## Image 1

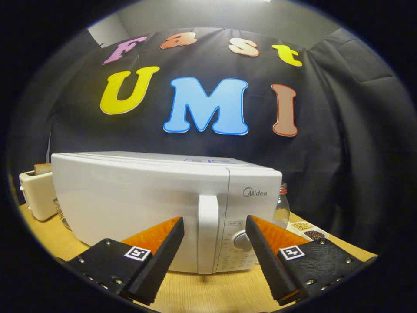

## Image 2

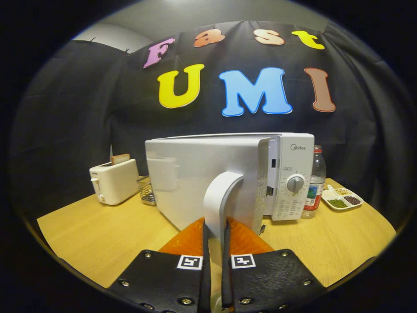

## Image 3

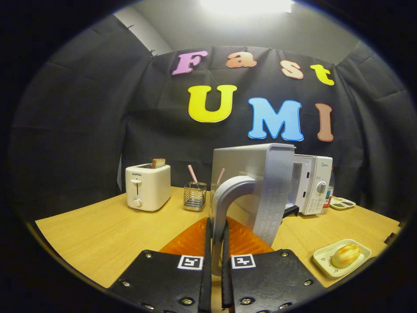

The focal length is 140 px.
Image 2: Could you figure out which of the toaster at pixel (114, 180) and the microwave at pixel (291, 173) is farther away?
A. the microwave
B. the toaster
B.
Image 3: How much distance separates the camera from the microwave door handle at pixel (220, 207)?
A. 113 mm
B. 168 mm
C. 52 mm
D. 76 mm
A.
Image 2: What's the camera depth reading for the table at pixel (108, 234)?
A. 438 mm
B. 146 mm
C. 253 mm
C.
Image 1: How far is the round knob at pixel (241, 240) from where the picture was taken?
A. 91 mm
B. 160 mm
B.
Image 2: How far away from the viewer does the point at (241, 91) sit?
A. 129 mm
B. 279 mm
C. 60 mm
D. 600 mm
D.
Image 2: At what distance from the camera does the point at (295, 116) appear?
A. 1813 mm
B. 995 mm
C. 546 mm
C.
